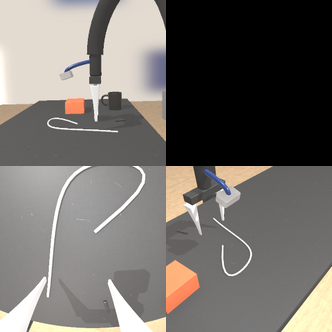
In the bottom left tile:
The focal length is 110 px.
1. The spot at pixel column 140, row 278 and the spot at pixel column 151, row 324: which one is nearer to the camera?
spot at pixel column 140, row 278
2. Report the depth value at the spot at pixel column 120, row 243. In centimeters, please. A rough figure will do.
18
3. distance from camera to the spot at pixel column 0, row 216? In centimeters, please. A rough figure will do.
17
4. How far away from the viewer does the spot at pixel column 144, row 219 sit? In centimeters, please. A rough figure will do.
16
